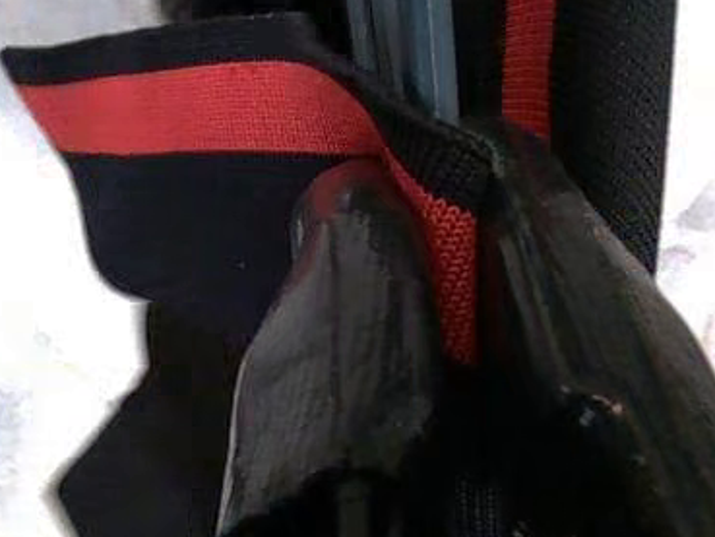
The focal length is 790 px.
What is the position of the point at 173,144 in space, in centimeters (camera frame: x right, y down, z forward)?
(-3.0, -2.0, 12.8)

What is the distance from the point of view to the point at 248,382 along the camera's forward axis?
0.239 feet

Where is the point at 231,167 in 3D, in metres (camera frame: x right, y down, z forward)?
(-0.019, -0.015, 0.120)

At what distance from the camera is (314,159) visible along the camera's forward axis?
10.5cm

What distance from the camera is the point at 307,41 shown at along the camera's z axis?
0.330ft

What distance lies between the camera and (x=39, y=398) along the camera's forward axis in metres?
0.764

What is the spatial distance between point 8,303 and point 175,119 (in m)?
0.673

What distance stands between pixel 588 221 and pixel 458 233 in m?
0.012

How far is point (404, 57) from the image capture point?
9.8cm

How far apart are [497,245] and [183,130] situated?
0.072m

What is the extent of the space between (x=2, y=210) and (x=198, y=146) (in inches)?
25.70

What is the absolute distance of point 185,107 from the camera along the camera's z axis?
0.121 metres

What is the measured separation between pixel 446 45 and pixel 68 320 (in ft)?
2.375

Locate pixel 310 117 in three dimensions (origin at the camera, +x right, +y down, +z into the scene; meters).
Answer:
(-0.006, -0.020, 0.103)

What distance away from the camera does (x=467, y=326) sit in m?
0.072

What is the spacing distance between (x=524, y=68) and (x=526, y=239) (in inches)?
1.67

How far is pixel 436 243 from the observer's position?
0.242ft

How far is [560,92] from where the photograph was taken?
102 mm
